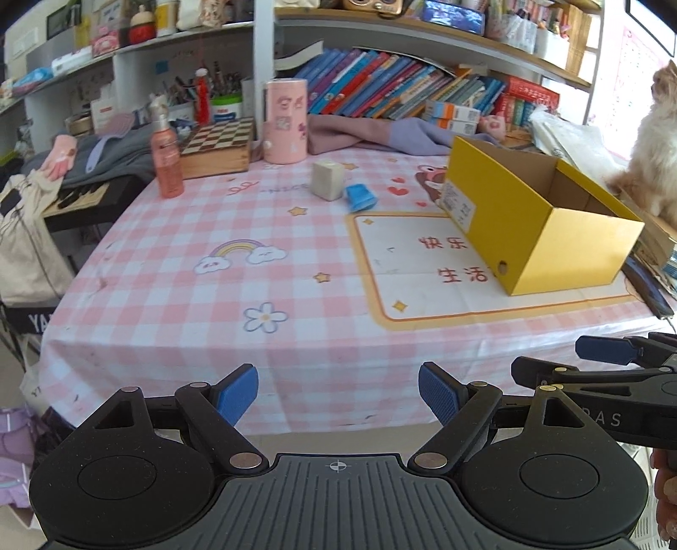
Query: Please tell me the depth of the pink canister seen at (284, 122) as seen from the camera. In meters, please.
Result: roughly 0.496 meters
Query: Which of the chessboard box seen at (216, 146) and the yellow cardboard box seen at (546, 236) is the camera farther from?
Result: the chessboard box
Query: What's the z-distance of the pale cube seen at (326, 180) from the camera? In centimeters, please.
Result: roughly 42.9 centimeters
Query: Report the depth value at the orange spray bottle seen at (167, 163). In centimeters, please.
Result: roughly 40.6 centimeters
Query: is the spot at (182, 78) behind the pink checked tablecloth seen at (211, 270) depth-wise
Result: yes
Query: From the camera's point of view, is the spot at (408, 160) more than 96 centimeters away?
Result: no
